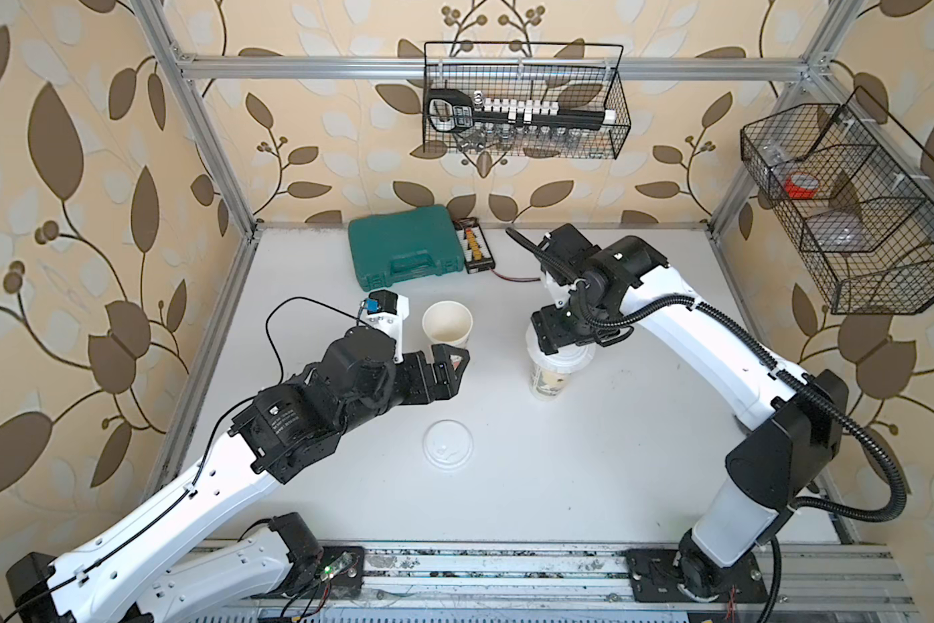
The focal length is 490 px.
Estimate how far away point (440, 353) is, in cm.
60.7
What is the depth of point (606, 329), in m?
0.722
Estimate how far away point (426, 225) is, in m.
1.185
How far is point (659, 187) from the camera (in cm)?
118.5
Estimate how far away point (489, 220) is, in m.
1.266
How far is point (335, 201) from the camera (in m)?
1.226
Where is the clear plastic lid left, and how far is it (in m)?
(448, 444), 0.877 m
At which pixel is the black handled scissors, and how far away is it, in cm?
(450, 109), 85.2 cm
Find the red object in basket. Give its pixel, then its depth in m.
(791, 188), 0.828 m
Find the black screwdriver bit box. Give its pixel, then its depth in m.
(470, 226), 1.225 m
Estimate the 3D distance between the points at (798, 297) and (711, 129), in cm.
39.4
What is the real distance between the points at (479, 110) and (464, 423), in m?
0.560
